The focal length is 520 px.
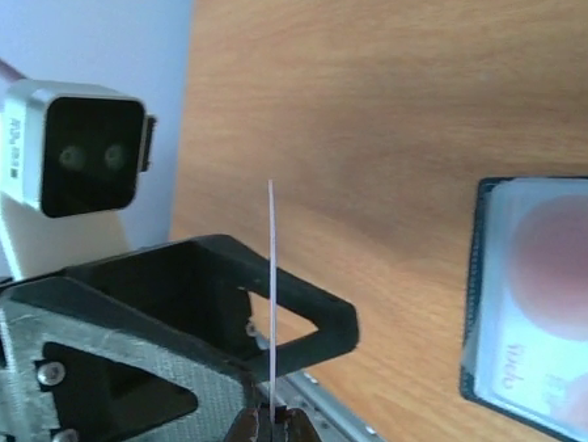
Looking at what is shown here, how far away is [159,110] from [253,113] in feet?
0.911

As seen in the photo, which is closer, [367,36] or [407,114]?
[407,114]

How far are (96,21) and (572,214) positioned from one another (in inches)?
23.99

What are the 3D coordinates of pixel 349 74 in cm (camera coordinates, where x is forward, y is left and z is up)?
(34.2, -3.5, 9.5)

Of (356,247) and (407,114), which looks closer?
(407,114)

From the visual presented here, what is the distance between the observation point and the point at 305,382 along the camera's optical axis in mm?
374

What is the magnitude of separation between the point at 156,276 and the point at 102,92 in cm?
6.8

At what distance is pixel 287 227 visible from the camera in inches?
15.77

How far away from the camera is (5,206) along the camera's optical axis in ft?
0.578

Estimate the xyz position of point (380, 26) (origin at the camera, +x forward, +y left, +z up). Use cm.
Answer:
(31.7, -5.1, 11.5)

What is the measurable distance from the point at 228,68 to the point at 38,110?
375 mm

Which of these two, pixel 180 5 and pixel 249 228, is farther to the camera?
pixel 180 5

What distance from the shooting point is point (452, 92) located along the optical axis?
26.5 cm

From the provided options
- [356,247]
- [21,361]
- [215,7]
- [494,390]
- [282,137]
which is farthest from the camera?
[215,7]

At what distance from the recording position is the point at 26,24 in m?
0.597

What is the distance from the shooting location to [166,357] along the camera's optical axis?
13.0cm

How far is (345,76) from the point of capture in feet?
1.132

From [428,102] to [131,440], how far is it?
0.722 feet

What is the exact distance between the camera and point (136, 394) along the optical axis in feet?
0.568

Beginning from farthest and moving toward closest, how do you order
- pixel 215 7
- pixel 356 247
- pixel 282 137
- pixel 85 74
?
pixel 85 74 > pixel 215 7 > pixel 282 137 > pixel 356 247

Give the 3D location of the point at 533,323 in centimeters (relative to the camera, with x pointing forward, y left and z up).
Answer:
(20.5, -9.5, -4.0)

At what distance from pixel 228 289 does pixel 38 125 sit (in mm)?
90

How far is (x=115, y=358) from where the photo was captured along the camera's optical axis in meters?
0.135
